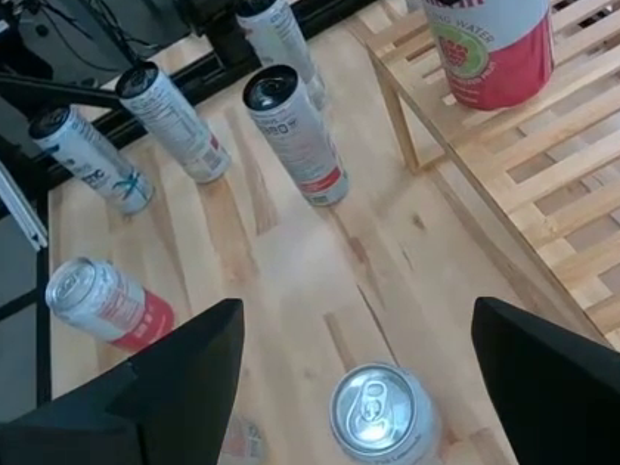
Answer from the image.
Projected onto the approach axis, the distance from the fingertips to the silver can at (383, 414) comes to 13.8 cm.
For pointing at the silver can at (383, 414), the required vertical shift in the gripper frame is down.
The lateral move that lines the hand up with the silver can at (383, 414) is 2.5 cm to the right.
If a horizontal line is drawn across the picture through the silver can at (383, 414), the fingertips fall above it.
